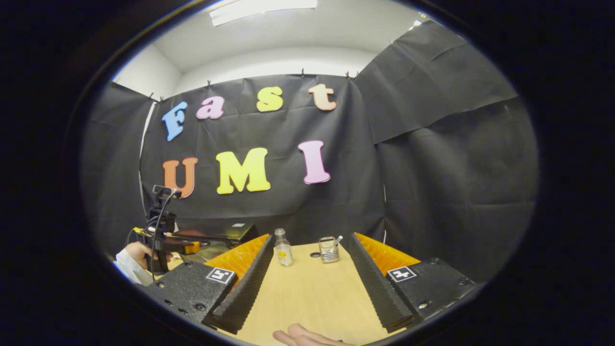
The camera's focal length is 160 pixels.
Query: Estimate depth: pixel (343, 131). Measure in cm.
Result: ~99.9 cm.
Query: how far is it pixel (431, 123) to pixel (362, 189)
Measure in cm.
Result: ~63.0 cm.
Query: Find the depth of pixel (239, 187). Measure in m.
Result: ~0.885 m.
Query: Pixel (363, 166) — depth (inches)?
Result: ~38.5 in.
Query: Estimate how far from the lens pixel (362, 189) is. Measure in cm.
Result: ~96.7 cm.
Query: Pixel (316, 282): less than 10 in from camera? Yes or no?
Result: No.
